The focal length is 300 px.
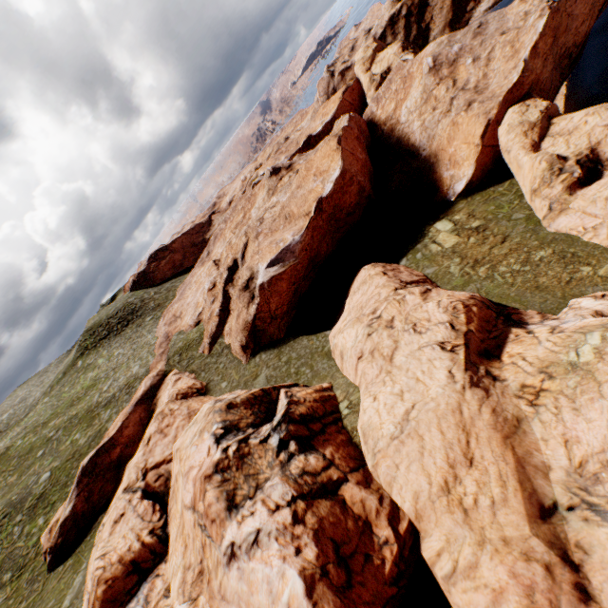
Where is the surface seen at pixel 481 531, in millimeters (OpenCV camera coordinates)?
(6625, 8508, 11367)

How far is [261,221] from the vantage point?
4062cm

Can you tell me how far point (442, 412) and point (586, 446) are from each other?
16.8 feet

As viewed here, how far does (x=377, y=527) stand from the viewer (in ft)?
43.2

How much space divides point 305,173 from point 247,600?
127 feet

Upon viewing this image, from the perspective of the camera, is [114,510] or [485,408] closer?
[485,408]

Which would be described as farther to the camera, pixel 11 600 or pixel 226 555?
pixel 11 600

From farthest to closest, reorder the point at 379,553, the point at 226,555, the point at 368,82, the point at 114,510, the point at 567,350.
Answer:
the point at 368,82 > the point at 114,510 > the point at 226,555 > the point at 567,350 > the point at 379,553

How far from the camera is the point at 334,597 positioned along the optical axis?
10.7 m

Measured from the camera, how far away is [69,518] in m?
25.6

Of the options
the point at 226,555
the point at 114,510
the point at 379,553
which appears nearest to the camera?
the point at 379,553

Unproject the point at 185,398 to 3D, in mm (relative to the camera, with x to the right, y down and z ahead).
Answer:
(-11459, 9158, 29453)

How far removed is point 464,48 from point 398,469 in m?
45.1

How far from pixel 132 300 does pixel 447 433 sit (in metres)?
62.3

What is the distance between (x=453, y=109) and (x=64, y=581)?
55898 mm

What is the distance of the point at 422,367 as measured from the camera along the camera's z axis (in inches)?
656

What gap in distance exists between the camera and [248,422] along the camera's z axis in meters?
18.6

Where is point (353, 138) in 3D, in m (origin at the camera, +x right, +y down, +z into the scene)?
(6.33, -21.03, 38.56)

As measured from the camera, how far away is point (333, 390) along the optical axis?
72.4 feet

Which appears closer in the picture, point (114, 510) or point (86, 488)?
point (114, 510)

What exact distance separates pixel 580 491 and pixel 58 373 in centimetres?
7826

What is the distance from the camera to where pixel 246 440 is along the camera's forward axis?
16.6m

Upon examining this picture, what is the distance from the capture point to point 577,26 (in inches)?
1125
